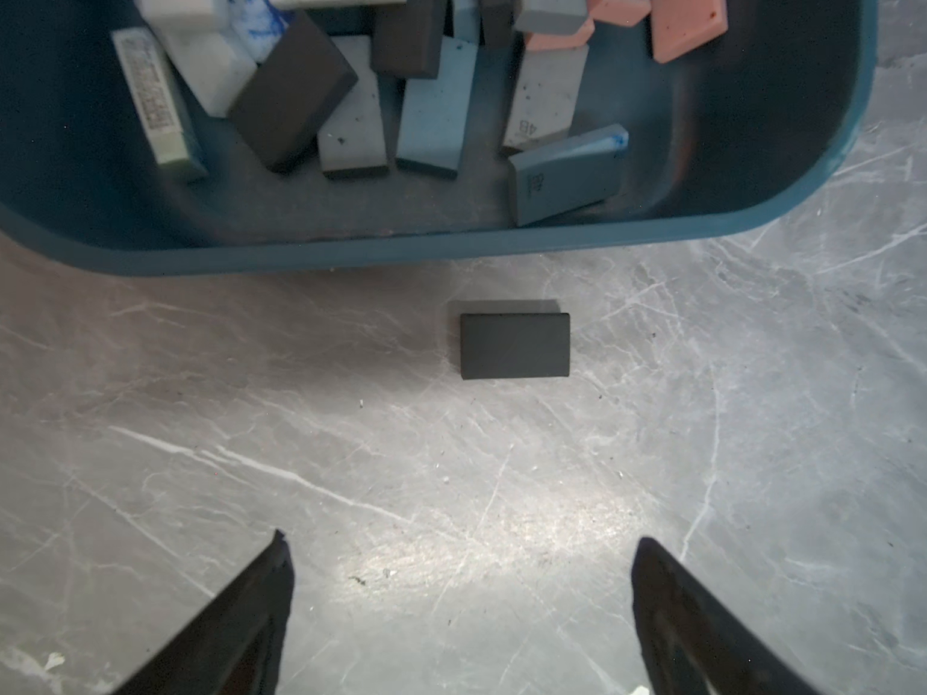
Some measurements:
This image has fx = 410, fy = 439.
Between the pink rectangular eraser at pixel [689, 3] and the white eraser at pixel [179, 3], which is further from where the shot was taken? the pink rectangular eraser
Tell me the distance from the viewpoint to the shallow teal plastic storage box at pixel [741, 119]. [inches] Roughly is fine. 6 in
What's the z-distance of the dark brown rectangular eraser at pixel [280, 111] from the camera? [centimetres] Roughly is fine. 14 cm
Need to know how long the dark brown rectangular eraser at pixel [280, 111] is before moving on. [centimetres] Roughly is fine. 4 cm
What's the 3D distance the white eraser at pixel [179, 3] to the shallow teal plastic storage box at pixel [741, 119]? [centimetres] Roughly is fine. 19 cm
